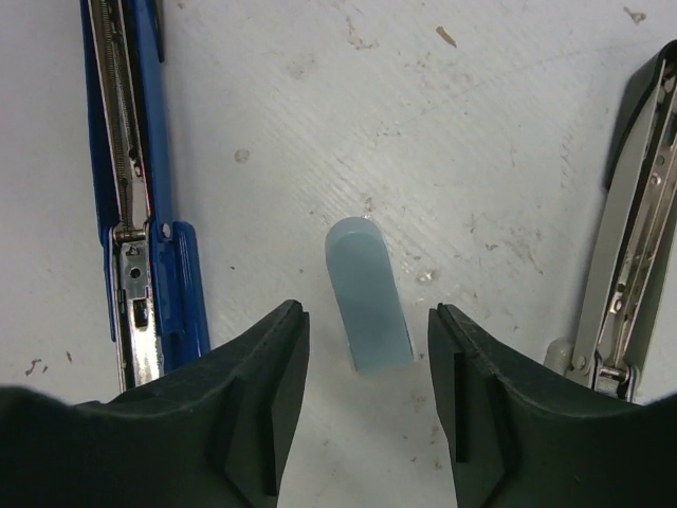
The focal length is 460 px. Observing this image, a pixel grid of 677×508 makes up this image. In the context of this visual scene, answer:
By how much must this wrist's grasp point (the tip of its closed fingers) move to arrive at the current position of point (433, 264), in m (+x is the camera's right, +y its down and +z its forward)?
(0.034, -0.013, 0.057)

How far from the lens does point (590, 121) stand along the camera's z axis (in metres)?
0.21

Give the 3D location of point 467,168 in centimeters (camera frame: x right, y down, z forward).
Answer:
(5.9, -3.9, 20.7)

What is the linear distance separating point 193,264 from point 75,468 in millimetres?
170

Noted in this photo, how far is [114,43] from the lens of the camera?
0.19 m

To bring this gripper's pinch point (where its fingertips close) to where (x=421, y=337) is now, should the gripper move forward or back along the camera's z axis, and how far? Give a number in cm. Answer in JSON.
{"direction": "forward", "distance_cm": 5.6}

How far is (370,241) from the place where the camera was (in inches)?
6.31

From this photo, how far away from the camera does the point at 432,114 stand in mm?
209

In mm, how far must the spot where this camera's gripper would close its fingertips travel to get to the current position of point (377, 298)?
15

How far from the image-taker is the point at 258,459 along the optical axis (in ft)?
0.30

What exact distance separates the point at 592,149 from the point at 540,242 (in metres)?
0.05

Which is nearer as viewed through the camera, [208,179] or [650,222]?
[650,222]

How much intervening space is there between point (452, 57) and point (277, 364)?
0.17 metres

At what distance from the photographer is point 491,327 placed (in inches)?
8.03

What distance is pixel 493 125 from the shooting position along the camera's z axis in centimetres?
20.8

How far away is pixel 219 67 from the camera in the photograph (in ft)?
0.70

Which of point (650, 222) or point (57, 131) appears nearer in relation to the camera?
point (650, 222)

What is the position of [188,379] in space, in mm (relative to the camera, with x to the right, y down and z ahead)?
(-27, 22, 85)

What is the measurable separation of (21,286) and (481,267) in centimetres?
20.6

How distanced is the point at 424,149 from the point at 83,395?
0.617 ft

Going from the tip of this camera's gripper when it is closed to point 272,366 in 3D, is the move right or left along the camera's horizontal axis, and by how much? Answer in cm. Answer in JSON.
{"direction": "left", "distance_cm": 2.4}

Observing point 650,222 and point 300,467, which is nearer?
point 650,222

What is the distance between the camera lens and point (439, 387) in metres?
0.14

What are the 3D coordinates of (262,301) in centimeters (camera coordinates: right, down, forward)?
(-3.3, 2.1, 20.9)

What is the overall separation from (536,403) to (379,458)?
0.513ft
